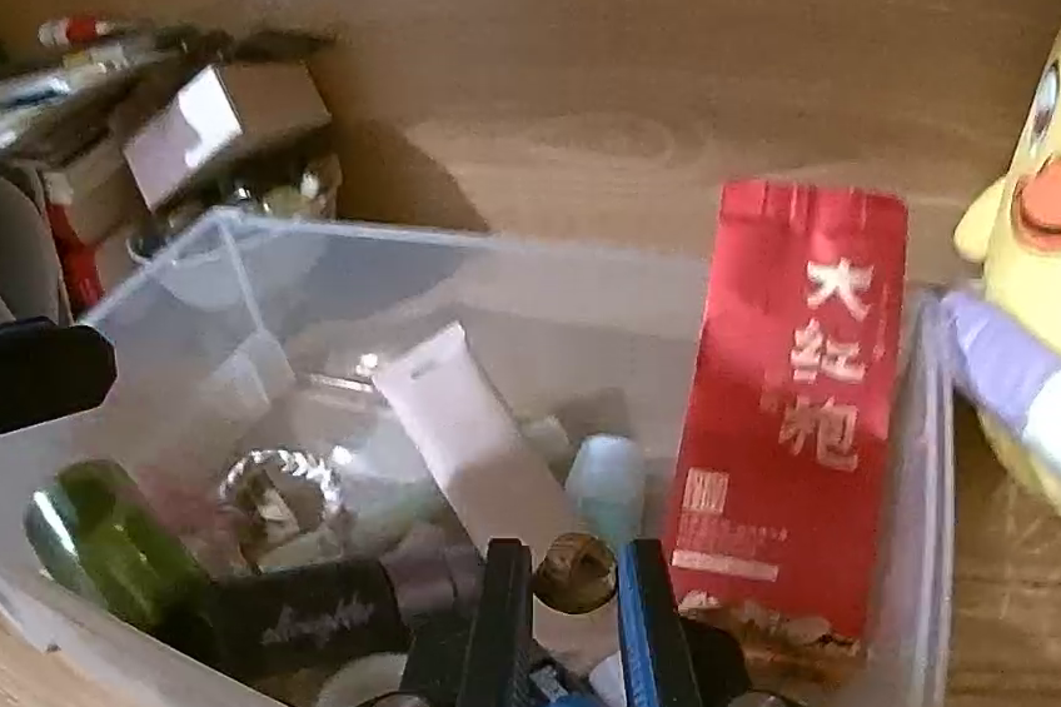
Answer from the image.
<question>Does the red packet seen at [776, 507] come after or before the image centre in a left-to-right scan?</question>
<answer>after</answer>
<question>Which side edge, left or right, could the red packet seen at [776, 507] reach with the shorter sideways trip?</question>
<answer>right</answer>
